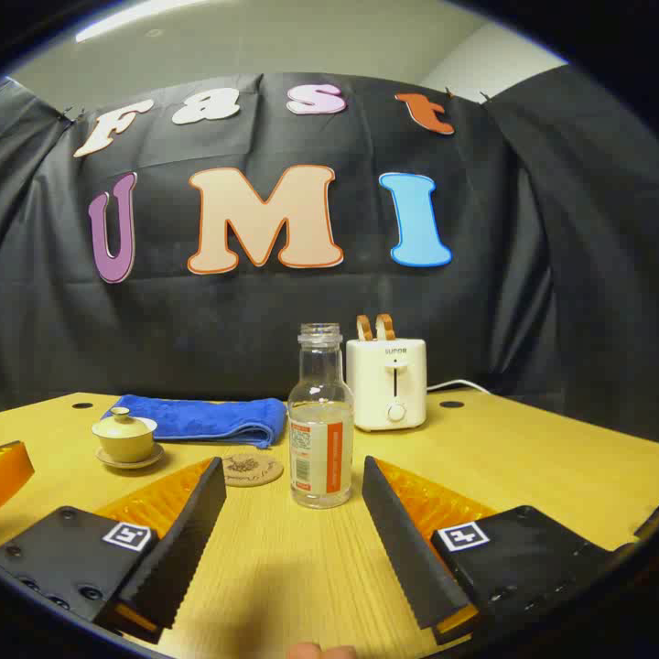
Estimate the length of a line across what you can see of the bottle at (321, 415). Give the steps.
Actual size ≈ 6.1 cm
Edges: (288, 415), (352, 415)
Size in pixels = 352 − 288 = 64 px
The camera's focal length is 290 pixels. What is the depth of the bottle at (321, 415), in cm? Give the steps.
Depth = focal length × actual size / size in pixels = 290 × 6.1 / 64 = 27.6 cm
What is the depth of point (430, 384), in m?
0.737
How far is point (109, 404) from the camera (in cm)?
65.6
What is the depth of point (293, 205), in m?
0.690
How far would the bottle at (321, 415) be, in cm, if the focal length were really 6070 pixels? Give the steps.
Depth = focal length × actual size / size in pixels = 6070 × 6.1 / 64 = 578.5 cm
